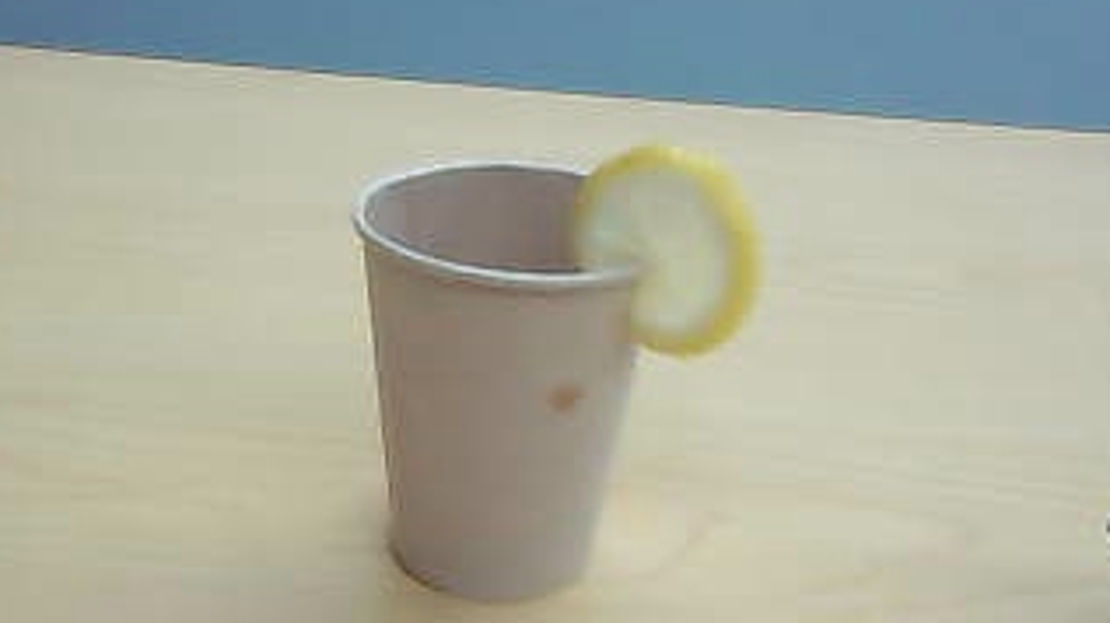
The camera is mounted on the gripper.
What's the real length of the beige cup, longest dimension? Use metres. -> 0.110
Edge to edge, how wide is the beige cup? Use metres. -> 0.060
